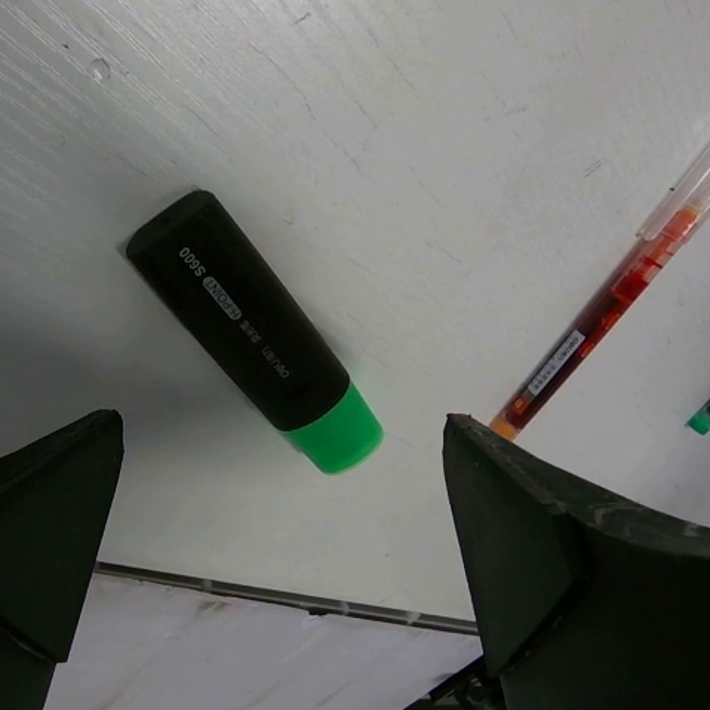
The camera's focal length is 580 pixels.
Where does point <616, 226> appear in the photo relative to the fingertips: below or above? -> Point <616, 226> appears above the fingertips in the photo.
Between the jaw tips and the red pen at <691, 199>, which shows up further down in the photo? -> The jaw tips are further down in the photo.
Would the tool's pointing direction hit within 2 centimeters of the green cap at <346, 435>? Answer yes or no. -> no
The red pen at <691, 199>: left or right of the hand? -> The side of the gripper that the red pen at <691, 199> is on is the right.
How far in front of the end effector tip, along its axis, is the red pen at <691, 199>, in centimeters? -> Only counting the approach direction, the red pen at <691, 199> is forward of the fingertip plane by 8 centimeters.
